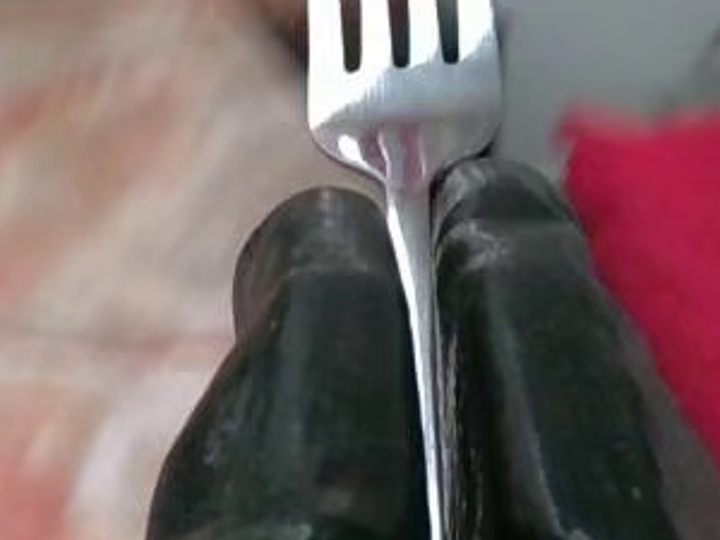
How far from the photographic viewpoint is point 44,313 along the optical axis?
362 millimetres

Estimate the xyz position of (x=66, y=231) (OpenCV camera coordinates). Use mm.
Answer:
(-127, -16, 422)

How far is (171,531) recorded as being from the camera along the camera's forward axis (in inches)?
2.68

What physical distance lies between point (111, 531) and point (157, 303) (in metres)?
0.120

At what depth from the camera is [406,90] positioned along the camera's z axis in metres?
0.109

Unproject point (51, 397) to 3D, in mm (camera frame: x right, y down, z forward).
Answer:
(-101, 42, 316)

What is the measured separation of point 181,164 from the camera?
48.3cm

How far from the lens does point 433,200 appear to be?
0.098 metres

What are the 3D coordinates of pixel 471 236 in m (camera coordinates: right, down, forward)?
(0.009, -0.003, 0.082)

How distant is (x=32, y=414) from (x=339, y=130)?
0.767 ft

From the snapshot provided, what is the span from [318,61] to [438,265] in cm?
3.7

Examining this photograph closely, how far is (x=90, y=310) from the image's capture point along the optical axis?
1.195 feet

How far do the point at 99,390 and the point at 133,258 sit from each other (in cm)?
9.2

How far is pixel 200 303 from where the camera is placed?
36.8cm

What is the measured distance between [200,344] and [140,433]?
50 millimetres

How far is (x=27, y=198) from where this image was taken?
451 mm

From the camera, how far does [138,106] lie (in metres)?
0.555
